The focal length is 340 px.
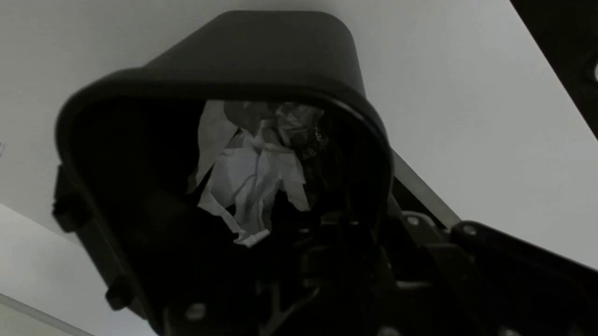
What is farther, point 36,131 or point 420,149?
point 36,131

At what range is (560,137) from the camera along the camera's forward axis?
0.277 m

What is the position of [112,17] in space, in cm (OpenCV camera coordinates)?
(-15.5, -12.5, 28.2)

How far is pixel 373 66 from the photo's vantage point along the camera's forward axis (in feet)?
0.880

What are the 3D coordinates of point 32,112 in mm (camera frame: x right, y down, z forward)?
(-287, -61, 366)

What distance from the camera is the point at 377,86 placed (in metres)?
0.278

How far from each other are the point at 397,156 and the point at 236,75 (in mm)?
231

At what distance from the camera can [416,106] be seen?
0.284 meters

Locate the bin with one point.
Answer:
[262,45]

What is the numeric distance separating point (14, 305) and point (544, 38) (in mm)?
679

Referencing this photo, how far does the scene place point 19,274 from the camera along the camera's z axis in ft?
1.604

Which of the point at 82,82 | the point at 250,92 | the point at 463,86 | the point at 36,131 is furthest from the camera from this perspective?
the point at 36,131

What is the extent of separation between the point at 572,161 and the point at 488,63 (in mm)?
122

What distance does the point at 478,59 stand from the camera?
0.822 feet

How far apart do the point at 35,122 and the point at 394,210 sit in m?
0.410

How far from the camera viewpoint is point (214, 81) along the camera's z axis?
0.370 ft

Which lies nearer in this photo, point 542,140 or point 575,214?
point 542,140

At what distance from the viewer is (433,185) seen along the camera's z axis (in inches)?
13.08
